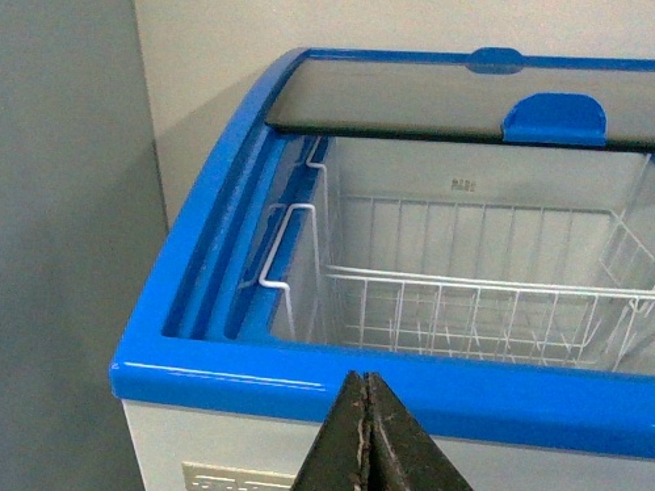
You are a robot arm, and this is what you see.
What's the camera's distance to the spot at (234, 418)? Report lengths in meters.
0.255 meters
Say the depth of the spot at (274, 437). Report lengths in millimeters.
258 millimeters
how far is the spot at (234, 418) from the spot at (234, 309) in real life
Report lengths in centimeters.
7.9 centimeters
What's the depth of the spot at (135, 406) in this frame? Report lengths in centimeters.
26.0 centimeters
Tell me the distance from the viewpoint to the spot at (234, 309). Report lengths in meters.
0.318 meters
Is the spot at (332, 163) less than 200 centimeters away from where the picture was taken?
yes
